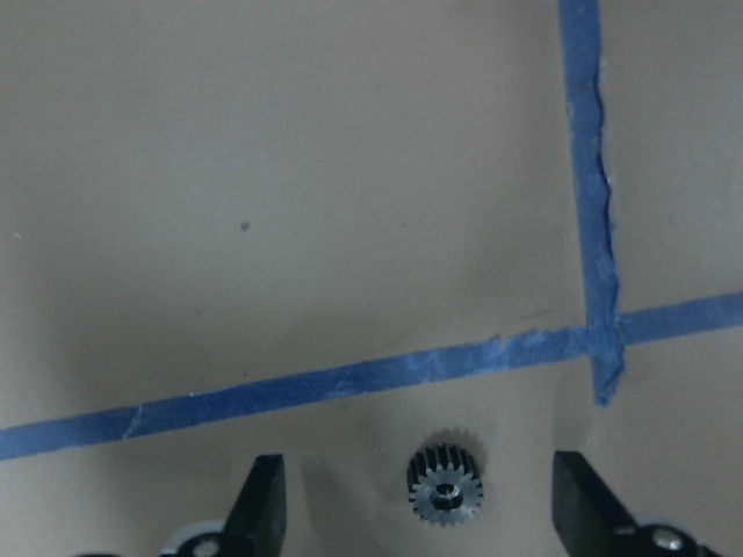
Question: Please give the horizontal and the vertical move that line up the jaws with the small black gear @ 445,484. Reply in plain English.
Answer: I'd say 8 mm to the right and 3 mm down.

